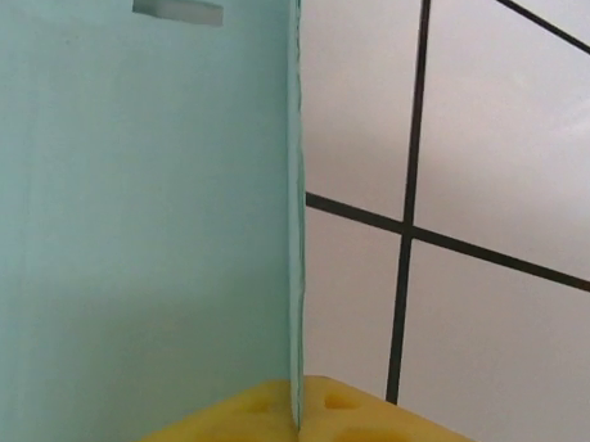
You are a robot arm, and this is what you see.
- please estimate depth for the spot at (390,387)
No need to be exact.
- About 14 cm.
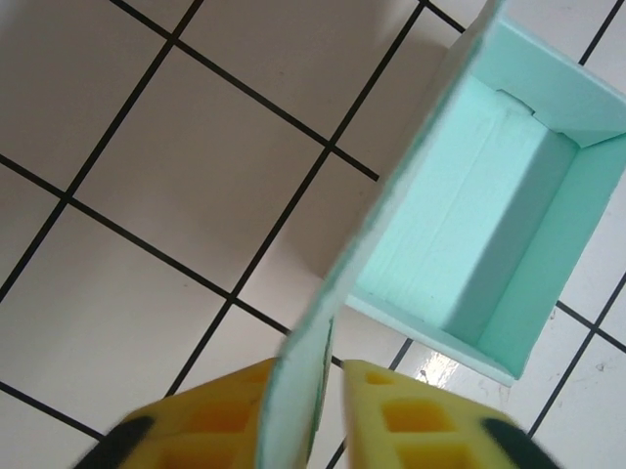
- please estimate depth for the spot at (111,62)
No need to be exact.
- About 20 cm.
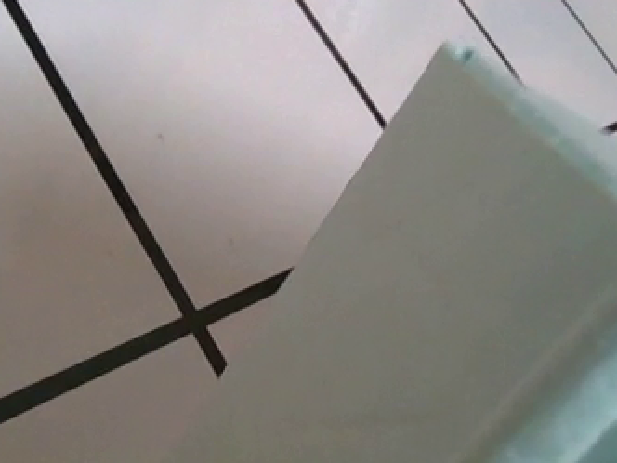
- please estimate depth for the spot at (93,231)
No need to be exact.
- About 15 cm.
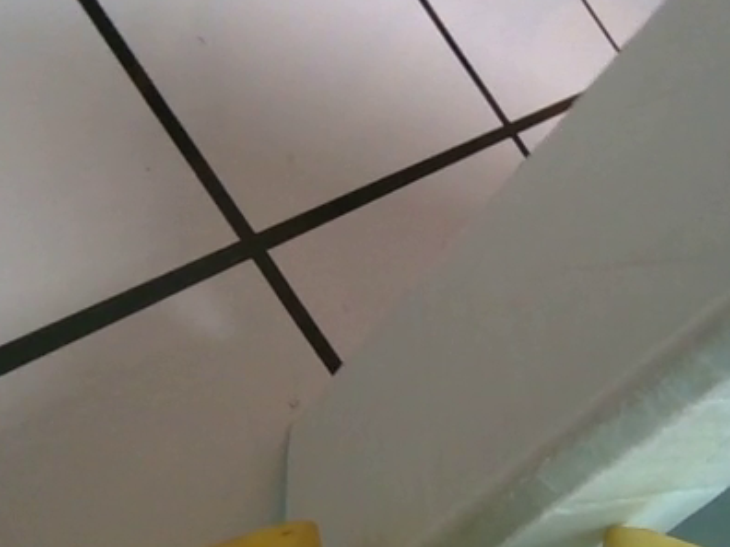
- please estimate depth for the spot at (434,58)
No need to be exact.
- About 20 cm.
